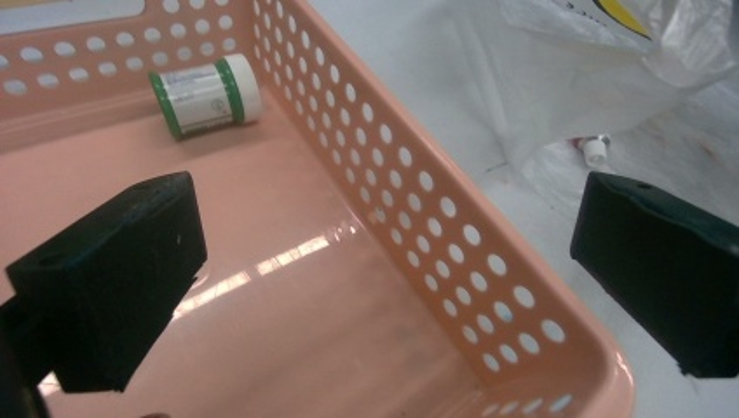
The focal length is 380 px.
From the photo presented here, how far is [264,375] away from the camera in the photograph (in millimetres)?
171

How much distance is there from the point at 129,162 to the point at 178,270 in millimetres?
184

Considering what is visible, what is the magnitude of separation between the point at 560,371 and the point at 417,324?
75 mm

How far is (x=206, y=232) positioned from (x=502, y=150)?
8.23 inches

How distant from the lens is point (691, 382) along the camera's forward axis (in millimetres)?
208

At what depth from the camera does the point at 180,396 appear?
0.160 meters

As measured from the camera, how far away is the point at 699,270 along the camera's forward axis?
0.063 m

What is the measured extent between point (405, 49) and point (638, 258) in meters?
0.295

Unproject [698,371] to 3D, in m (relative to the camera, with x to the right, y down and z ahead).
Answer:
(0.057, 0.028, 0.065)

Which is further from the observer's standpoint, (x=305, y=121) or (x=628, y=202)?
(x=305, y=121)

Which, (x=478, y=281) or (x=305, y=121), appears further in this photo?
(x=305, y=121)

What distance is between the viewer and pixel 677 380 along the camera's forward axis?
207mm

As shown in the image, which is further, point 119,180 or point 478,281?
point 119,180

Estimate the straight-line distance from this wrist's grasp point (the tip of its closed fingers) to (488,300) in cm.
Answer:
7.9

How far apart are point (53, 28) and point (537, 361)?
0.285 m

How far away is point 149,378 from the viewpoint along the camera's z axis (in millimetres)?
162

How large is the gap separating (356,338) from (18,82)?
230mm

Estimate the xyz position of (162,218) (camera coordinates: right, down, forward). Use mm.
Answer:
(-36, 2, 66)

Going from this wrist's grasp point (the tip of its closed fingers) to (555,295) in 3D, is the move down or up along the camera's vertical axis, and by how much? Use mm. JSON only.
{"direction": "down", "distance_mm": 34}

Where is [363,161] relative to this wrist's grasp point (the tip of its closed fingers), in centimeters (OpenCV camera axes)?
(-0.8, -2.1, 9.1)

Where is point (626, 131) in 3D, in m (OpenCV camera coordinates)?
(0.218, -0.067, 0.320)

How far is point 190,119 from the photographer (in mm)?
223

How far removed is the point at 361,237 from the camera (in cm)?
21.8

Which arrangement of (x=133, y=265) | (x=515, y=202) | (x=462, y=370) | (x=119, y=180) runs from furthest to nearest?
1. (x=515, y=202)
2. (x=119, y=180)
3. (x=462, y=370)
4. (x=133, y=265)

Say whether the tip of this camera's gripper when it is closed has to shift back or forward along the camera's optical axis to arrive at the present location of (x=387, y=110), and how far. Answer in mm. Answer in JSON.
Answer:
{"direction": "forward", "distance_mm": 58}

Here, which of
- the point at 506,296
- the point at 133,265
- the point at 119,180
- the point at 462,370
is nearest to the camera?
the point at 133,265

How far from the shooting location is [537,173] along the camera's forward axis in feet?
0.898
